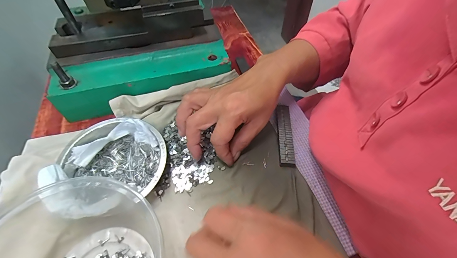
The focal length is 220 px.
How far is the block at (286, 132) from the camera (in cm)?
30.2
